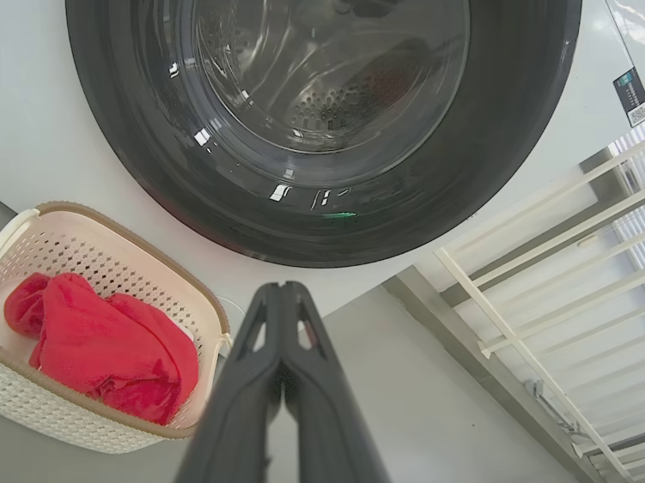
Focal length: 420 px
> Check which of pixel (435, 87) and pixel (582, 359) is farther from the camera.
pixel (582, 359)
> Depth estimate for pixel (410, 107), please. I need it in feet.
1.6
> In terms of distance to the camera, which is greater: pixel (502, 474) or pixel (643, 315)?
pixel (643, 315)
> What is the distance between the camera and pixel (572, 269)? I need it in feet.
6.2
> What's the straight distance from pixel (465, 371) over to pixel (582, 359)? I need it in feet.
2.5
